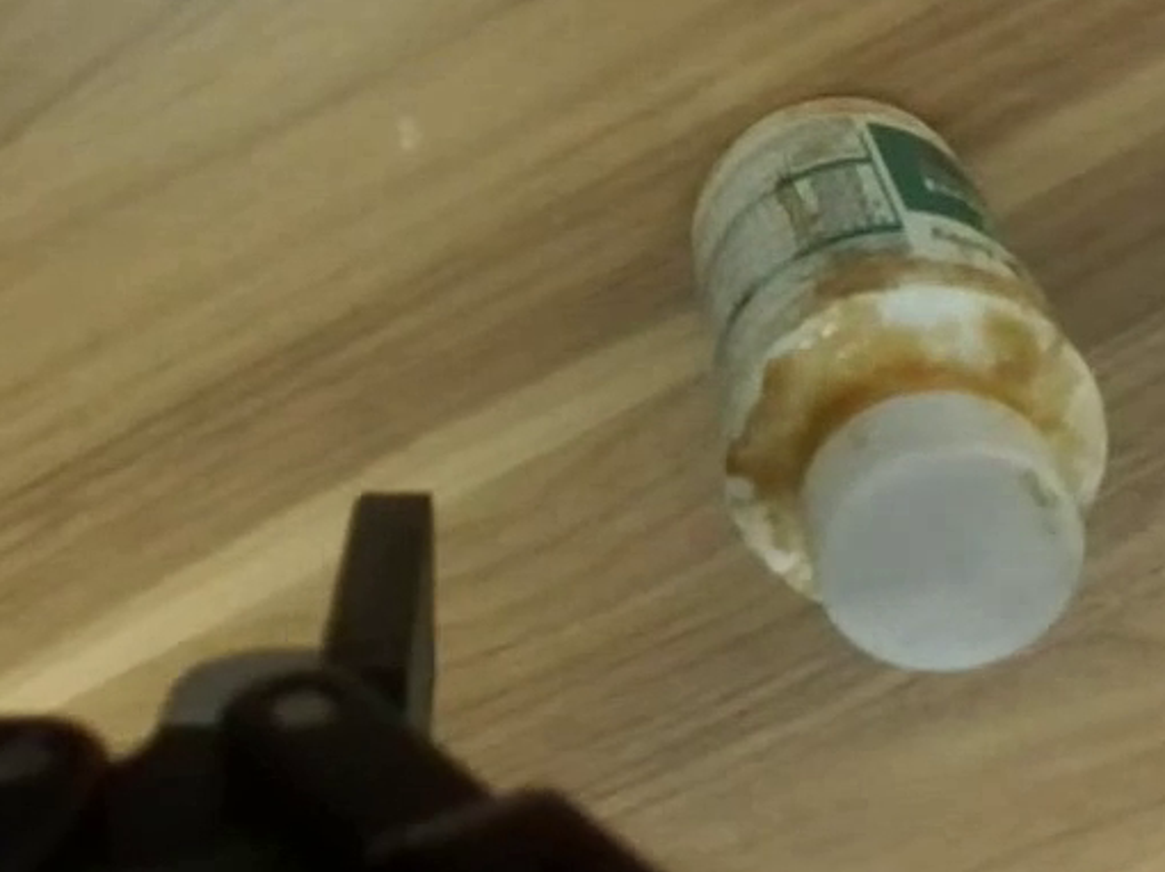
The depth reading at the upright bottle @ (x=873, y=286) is 178 mm.
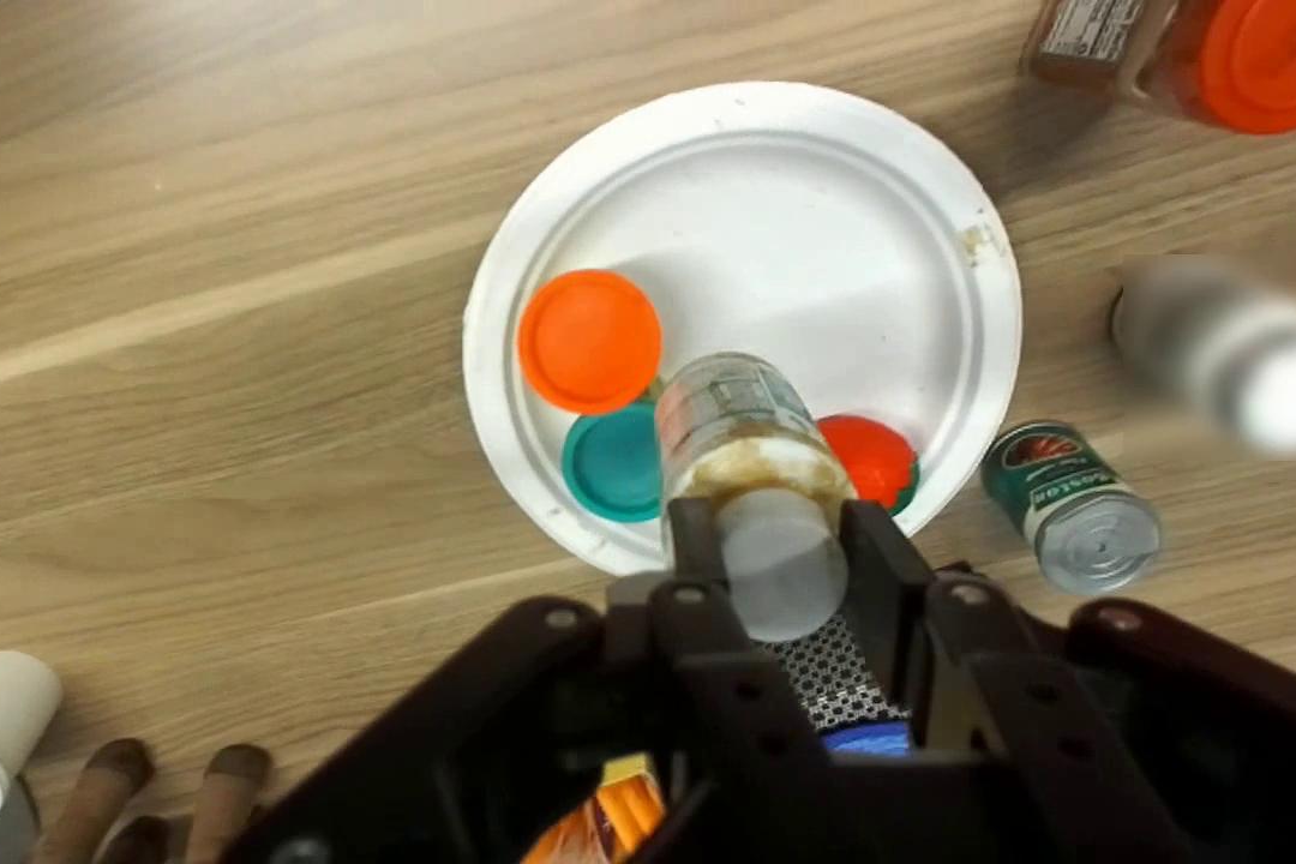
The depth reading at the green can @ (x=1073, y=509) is 327 mm.
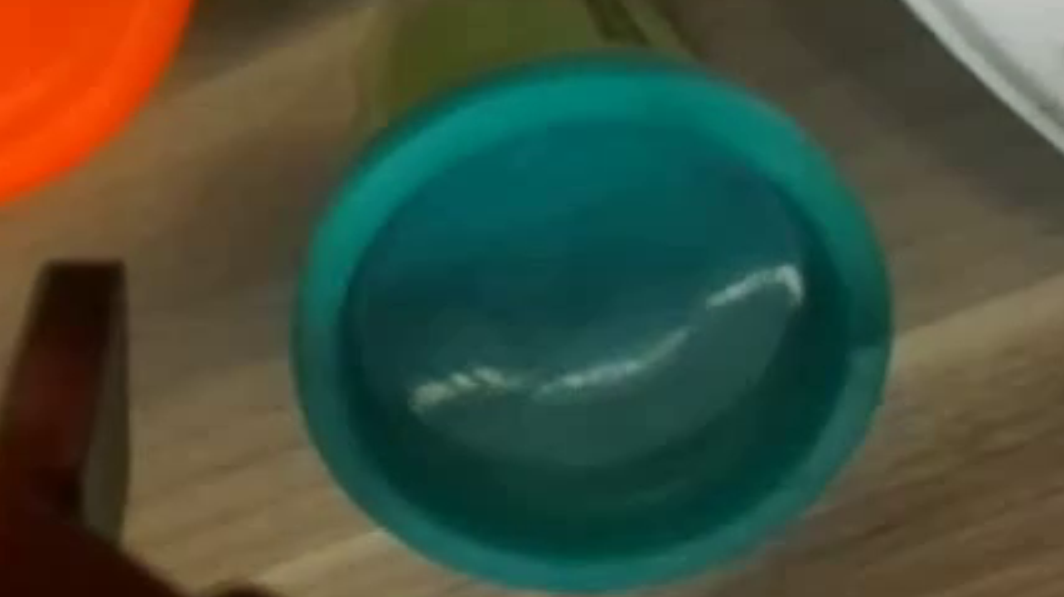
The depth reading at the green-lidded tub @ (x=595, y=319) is 159 mm.
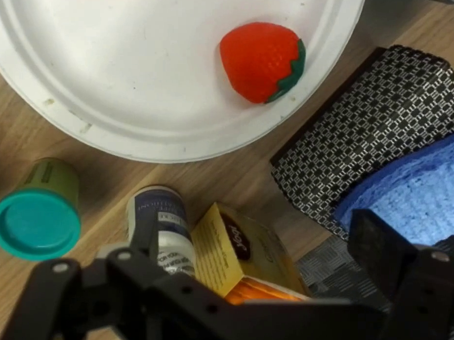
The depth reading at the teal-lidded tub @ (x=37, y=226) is 216 mm.
